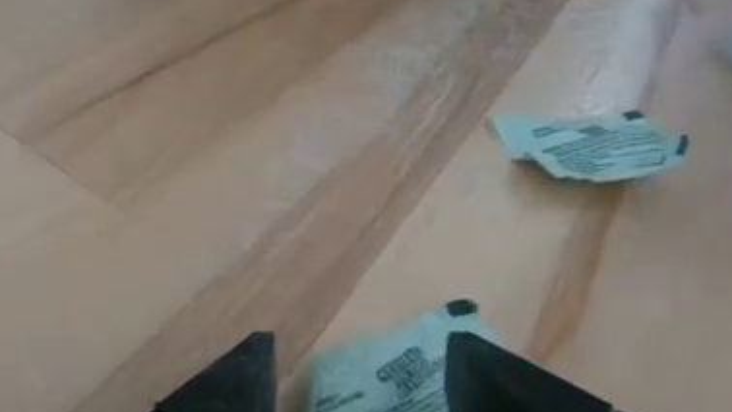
> From the camera, how far is the spot at pixel (574,337) in inches?
5.8 inches
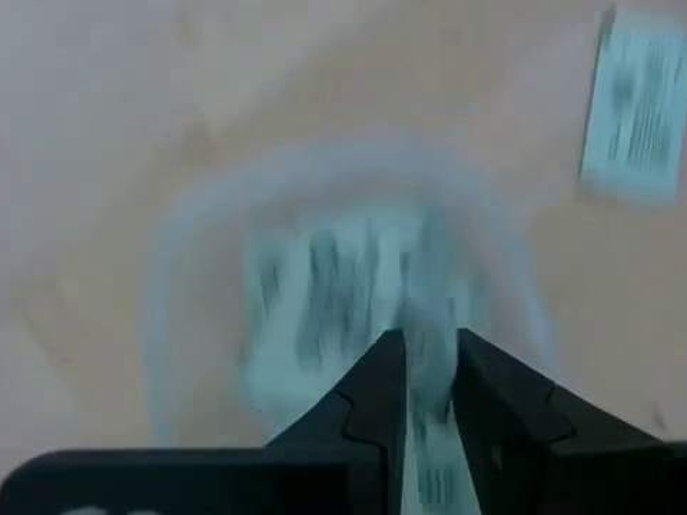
> From the camera, how far is the spot at pixel (398,216) in inches?
6.2 inches
